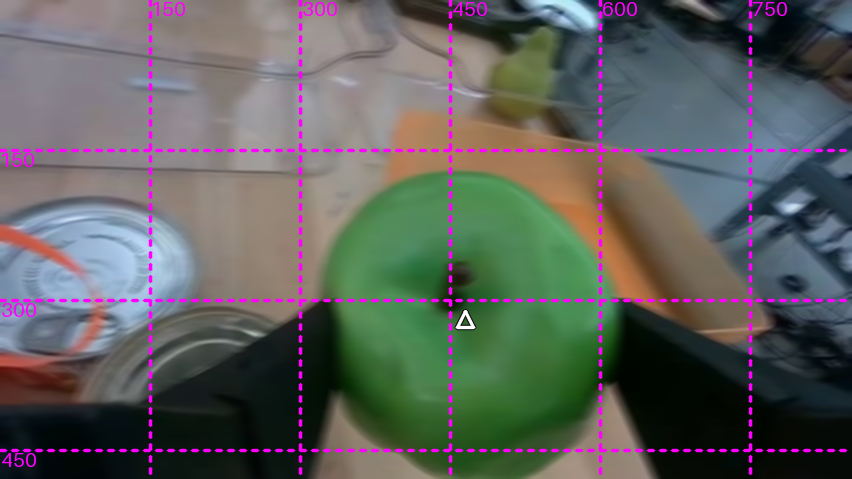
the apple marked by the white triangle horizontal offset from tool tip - left: 3 mm
